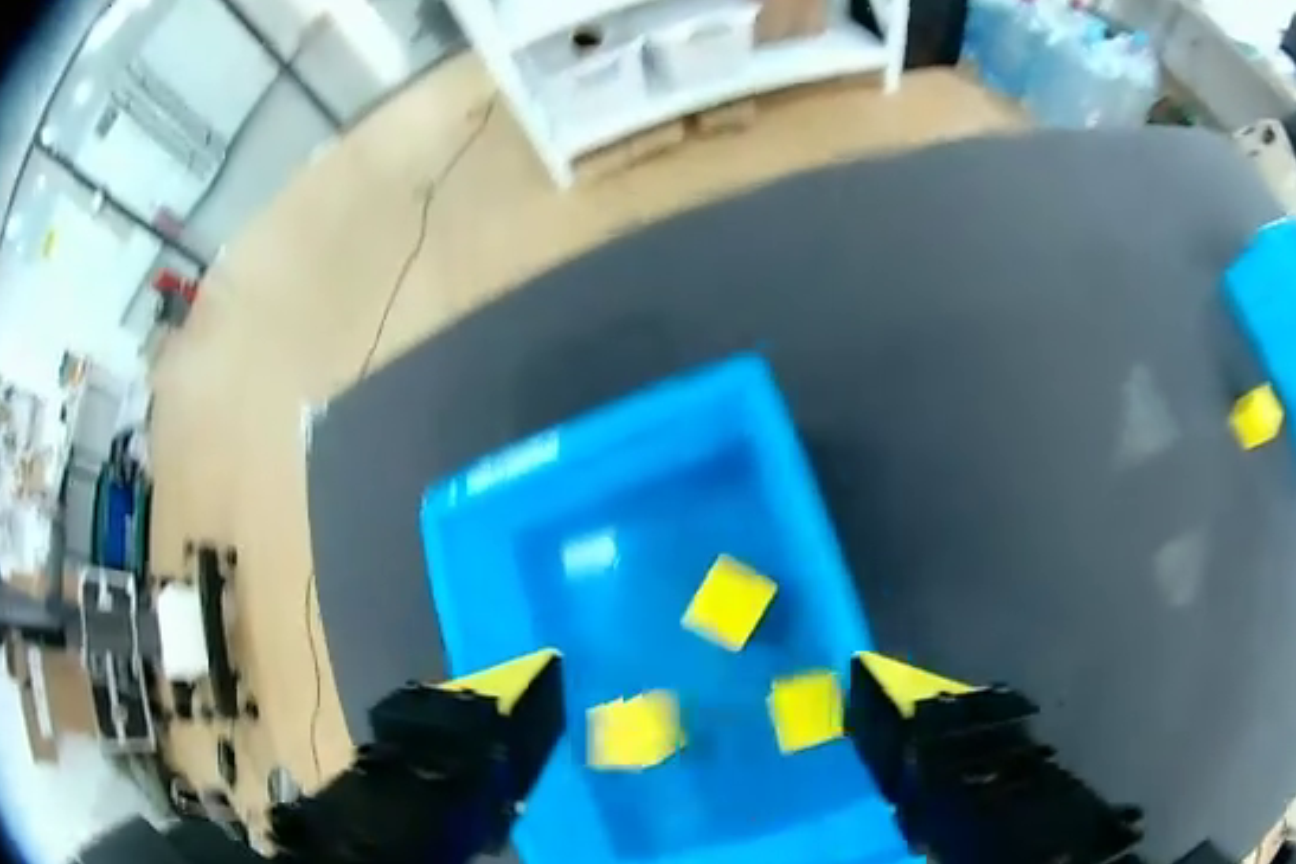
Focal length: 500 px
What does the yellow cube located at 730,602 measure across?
Around 0.032 m, I'd say.

